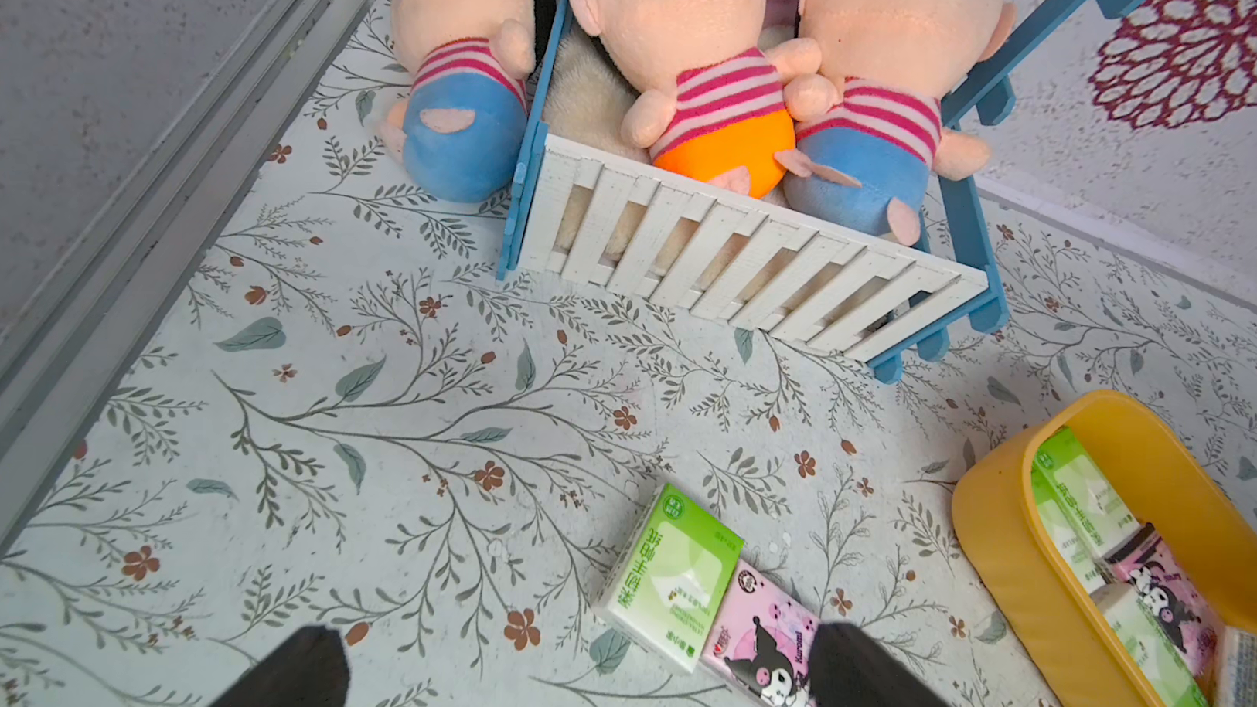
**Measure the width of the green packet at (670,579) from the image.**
Just about 5.5 cm.

